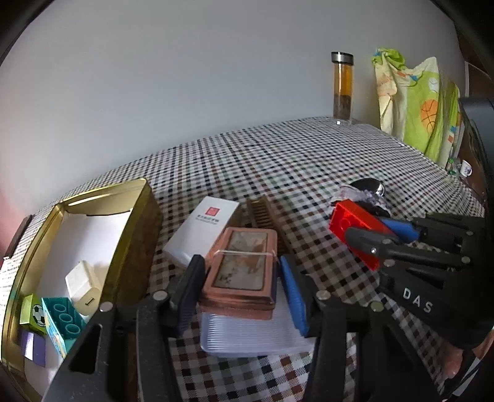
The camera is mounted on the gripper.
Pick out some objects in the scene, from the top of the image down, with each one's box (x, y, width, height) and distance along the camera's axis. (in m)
glass tea bottle: [331, 52, 23, 71]; 0.415 m
brown wooden comb: [245, 195, 49, 61]; 0.184 m
white cardboard box: [163, 196, 77, 72]; 0.158 m

